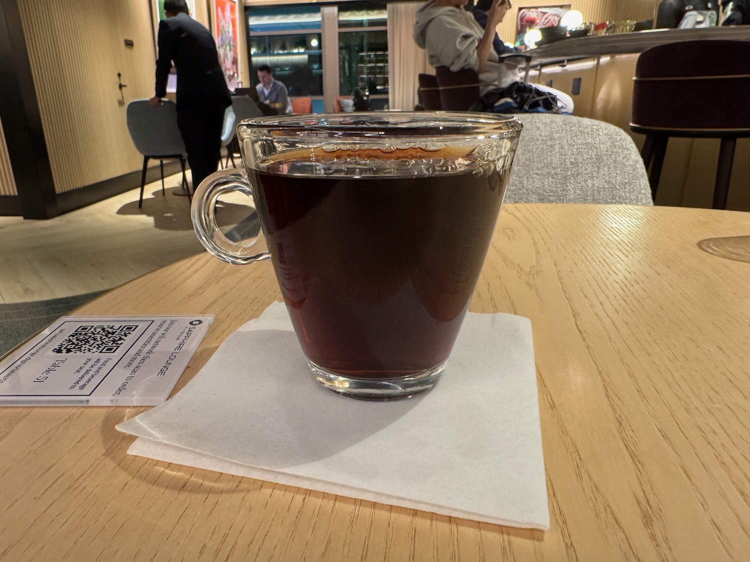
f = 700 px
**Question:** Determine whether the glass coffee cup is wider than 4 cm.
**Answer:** Yes.

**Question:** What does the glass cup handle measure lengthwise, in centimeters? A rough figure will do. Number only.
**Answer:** 3

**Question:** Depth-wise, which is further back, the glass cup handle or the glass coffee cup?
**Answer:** glass cup handle

